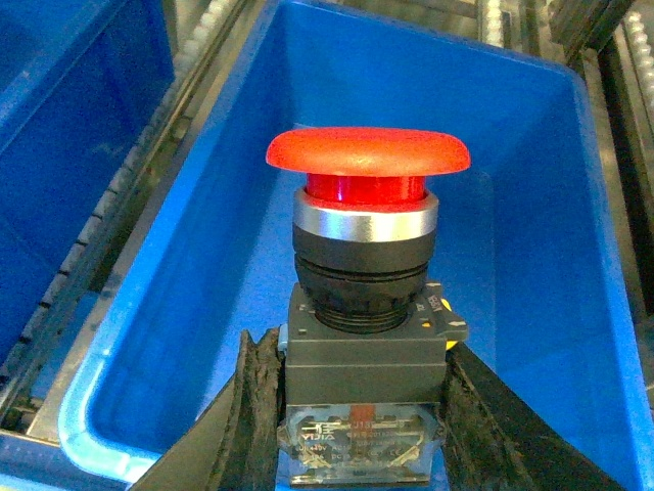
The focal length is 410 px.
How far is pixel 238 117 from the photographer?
345 millimetres

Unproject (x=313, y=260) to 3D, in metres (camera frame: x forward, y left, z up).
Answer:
(0.079, 0.003, -0.002)

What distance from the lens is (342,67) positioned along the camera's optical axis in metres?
0.46

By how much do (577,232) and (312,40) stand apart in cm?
33.1

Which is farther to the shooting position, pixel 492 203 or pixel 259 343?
pixel 492 203

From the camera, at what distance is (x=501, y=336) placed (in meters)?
0.42

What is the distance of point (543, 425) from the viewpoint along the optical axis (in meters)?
0.07

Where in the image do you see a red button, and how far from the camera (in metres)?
[365,152], 0.068 metres

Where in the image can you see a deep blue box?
(532, 256)

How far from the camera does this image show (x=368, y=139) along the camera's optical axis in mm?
70

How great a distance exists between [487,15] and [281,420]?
88.4 centimetres

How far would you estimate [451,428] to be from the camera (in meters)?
0.08

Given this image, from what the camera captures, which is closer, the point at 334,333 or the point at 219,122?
the point at 334,333

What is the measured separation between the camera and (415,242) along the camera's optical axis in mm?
76

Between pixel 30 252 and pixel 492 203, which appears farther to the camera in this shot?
pixel 492 203

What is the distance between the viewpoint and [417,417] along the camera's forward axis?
8.7cm

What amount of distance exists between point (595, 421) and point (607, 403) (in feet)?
0.06

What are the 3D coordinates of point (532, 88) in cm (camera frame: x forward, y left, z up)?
(44.1, -22.5, 17.7)

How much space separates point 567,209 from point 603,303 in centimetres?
11.3
